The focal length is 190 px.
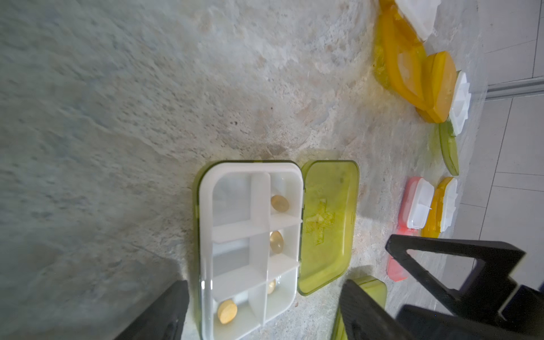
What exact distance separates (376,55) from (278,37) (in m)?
0.117

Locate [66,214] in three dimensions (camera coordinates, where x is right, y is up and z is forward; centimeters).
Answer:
(-7.0, -1.2, 6.7)

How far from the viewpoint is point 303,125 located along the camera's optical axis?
128 millimetres

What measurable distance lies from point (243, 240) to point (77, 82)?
0.094 m

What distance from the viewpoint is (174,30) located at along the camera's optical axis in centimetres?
7.8

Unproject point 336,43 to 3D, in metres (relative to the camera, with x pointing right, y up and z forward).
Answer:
(0.052, 0.091, 0.137)

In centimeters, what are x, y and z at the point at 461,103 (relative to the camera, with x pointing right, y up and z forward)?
(32.1, 11.4, 30.9)

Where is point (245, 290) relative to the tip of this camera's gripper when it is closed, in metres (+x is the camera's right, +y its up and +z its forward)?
(-0.010, -0.007, 0.009)

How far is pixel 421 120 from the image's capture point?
0.257m

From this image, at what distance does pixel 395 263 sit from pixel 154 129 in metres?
0.323

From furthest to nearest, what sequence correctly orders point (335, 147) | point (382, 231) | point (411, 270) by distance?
point (382, 231) > point (411, 270) > point (335, 147)

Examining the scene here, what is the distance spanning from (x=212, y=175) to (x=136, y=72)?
48mm

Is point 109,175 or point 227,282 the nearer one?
point 109,175

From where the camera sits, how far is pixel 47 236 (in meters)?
0.065

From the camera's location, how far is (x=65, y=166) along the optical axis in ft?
0.214

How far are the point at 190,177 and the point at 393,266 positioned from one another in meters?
0.299

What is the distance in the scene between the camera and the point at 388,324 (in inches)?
2.56

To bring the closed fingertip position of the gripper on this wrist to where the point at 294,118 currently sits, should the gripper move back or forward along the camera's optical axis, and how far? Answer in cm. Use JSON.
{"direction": "forward", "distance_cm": 2.7}

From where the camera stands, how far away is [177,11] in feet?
0.257

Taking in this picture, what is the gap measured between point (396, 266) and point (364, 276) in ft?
0.307

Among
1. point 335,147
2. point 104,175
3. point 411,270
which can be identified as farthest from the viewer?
point 411,270

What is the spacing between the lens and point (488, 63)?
1.532 ft

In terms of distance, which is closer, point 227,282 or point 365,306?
point 365,306

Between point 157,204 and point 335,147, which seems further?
point 335,147

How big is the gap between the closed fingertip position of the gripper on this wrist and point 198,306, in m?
0.038

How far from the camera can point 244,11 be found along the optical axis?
0.094 m

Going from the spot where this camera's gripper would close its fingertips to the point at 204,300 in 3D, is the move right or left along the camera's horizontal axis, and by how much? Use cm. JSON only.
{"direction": "left", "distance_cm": 3.0}
